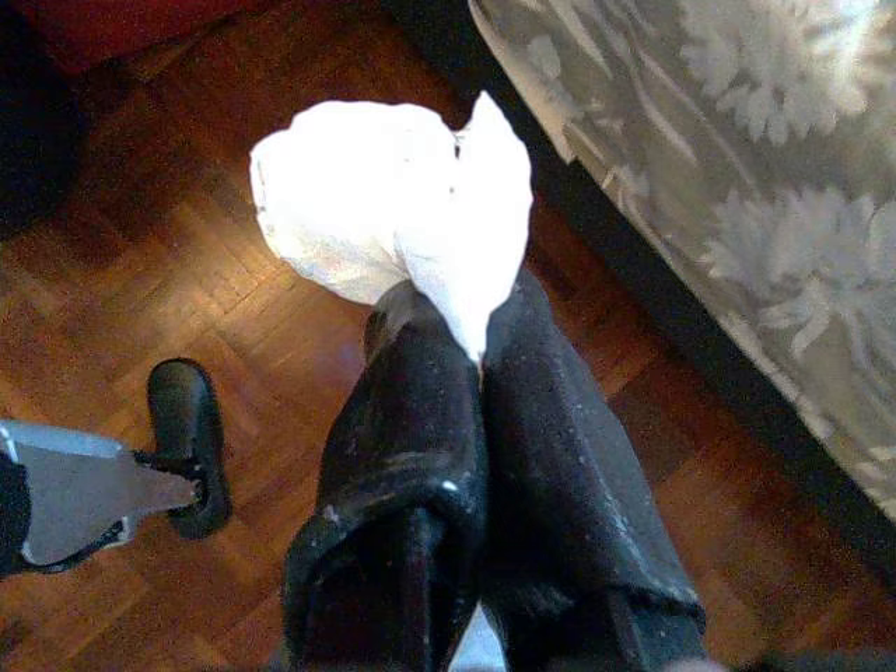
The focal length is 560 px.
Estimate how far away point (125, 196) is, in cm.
60.4
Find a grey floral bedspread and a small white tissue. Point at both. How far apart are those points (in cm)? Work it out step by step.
Grey floral bedspread: at (732, 122), depth ≈ 29.6 cm
Small white tissue: at (374, 196), depth ≈ 7.9 cm
Gap across the image ≈ 18.7 cm
Depth gap = 29.6 − 7.9 = 21.7 cm
Straight-line distance = √(gap across the image² + depth gap²) = √(18.7² + 21.7²) = 28.6 cm
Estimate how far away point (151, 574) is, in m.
0.625
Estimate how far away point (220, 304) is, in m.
0.618
